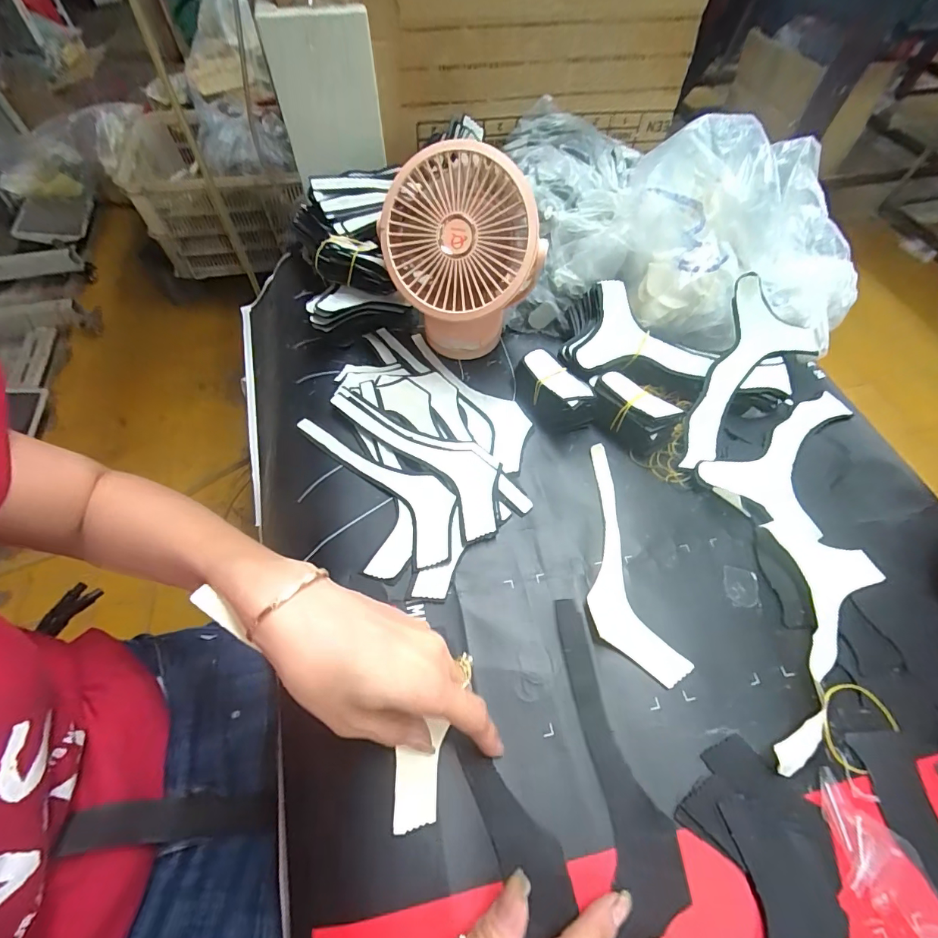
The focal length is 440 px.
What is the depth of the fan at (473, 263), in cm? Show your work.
Endpoints: (462, 138), (462, 359)
Physical span ≈ 19.8 cm
Span in the image = 359 - 138 = 221 px
Depth = focal length · physical span / span in the image = 440 · 19.8 / 221 = 39.4 cm
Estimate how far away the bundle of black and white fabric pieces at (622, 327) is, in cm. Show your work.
Endpoints: (590, 290), (702, 380)
Physical span ≈ 13.5 cm
Span in the image = √((702 - 590)² + (380 - 290)²) = 144 px
Depth = focal length · physical span / span in the image = 440 · 13.5 / 144 = 41.2 cm
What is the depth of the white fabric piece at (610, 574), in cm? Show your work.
Endpoints: (590, 448), (684, 677)
Physical span ≈ 18.7 cm
Span in the image = √((684 - 590)² + (677 - 448)²) = 248 px
Depth = focal length · physical span / span in the image = 440 · 18.7 / 248 = 33.2 cm
